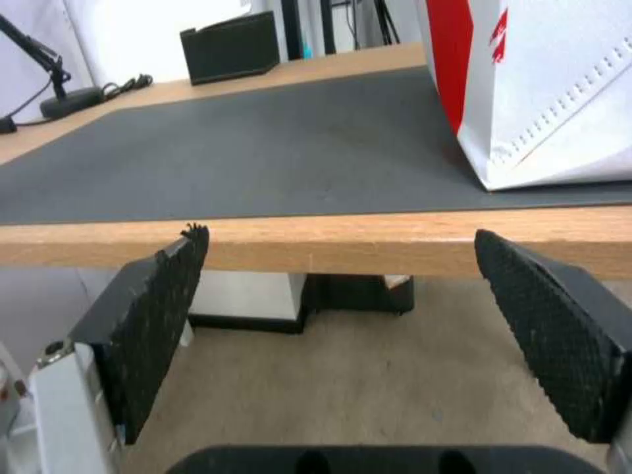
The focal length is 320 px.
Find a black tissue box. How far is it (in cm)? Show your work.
Pixel: (234, 48)
Opposite edges: (186, 60), (277, 39)
Size in pixels = √((277 - 186)² + (60 - 39)²) = 93 px
Physical size ≈ 22.0 cm
Distance = focal length · physical size / size in pixels = 320 · 22.0 / 93 = 75.7 cm
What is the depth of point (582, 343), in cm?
7.7
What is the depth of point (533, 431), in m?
0.944
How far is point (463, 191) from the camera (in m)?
0.247
